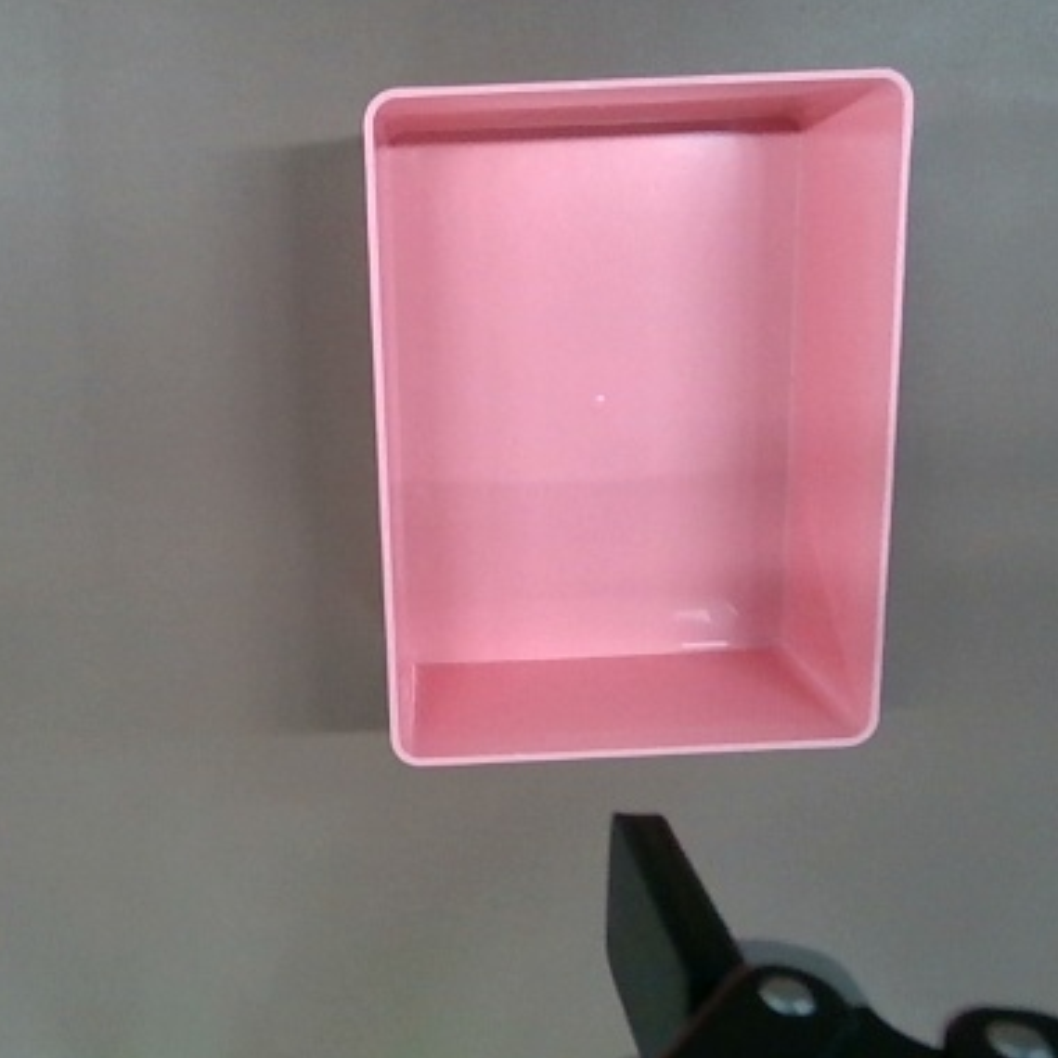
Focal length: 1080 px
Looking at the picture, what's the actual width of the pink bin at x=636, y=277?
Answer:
25.8 cm
